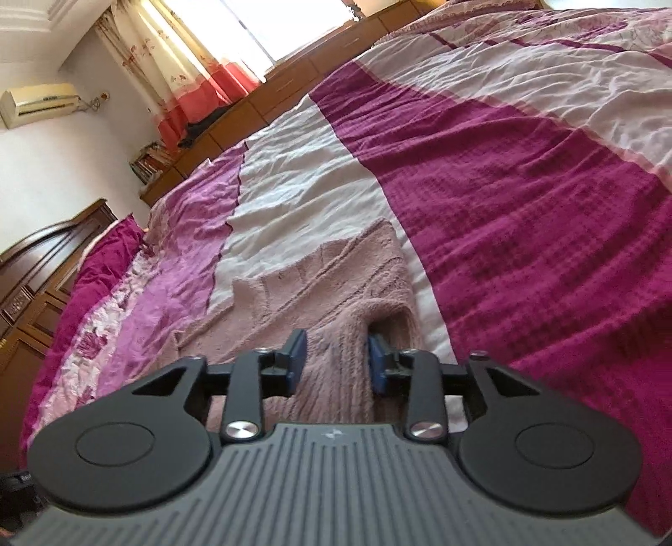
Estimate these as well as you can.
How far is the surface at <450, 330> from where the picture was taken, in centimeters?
16.9 cm
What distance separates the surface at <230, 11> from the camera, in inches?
79.1 in
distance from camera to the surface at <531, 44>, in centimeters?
37.2 cm
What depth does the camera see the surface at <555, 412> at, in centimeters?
5.2 cm
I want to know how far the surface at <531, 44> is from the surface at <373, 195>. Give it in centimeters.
44.0 cm
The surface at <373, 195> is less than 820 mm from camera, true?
yes
